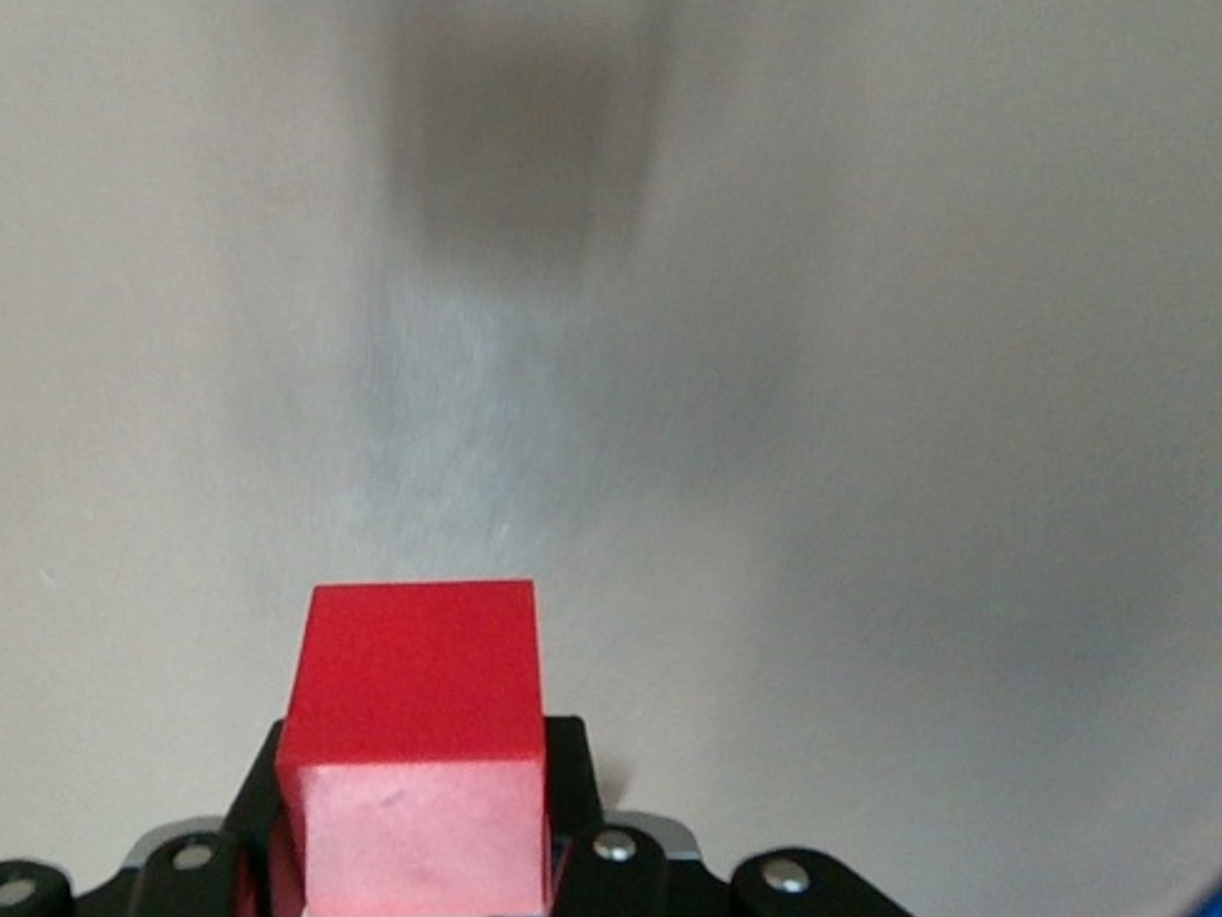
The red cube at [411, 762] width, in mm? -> 35 millimeters
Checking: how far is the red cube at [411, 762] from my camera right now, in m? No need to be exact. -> 0.13 meters
